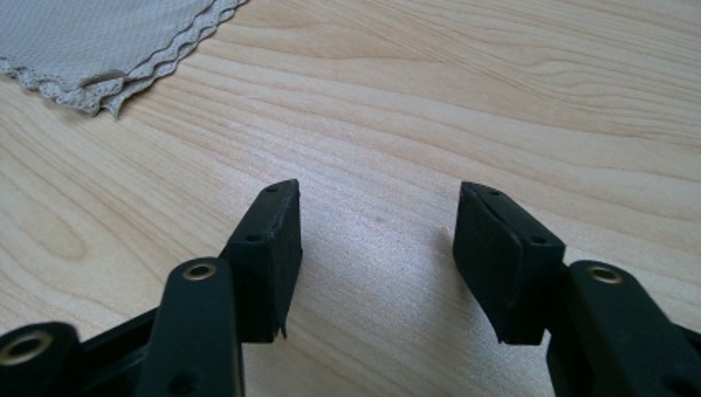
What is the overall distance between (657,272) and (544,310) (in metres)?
0.06

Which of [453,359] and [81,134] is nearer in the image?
[453,359]

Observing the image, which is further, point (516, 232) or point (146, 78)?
point (146, 78)

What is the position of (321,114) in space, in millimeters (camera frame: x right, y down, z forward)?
(-11, -31, 136)

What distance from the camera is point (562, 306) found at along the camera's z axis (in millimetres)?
65

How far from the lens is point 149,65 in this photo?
14.5 cm

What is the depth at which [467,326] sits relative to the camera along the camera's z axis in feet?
0.32

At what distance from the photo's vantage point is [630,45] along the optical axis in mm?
157

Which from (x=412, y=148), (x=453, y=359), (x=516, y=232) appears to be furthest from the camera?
(x=412, y=148)

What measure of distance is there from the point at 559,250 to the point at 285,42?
0.14m

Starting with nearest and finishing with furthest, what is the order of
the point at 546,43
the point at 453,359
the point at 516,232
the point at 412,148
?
the point at 516,232
the point at 453,359
the point at 412,148
the point at 546,43

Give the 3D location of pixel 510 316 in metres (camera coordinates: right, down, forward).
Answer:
(0.031, 0.023, 0.070)

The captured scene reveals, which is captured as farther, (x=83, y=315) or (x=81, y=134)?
(x=81, y=134)

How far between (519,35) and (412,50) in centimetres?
5.1

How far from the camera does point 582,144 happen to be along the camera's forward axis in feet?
0.42

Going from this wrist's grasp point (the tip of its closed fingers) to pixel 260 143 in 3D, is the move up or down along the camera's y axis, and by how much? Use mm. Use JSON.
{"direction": "up", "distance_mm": 26}

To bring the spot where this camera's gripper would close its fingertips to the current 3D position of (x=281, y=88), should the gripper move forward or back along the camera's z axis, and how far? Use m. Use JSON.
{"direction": "forward", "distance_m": 0.030}

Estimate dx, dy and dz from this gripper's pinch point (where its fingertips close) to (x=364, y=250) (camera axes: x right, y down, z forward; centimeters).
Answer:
(-0.4, 0.9, -0.4)

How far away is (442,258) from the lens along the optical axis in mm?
107

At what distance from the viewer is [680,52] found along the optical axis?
0.15 meters

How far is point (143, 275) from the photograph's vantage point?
0.10 metres

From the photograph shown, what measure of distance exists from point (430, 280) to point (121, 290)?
8.9 cm

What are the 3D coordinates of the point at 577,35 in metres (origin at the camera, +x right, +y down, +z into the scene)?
(0.103, -0.073, 0.160)

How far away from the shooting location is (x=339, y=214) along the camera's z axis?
0.12 metres

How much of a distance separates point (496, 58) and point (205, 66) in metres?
0.12

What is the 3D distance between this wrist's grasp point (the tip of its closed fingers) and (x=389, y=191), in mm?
12

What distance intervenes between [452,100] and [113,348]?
0.425 ft
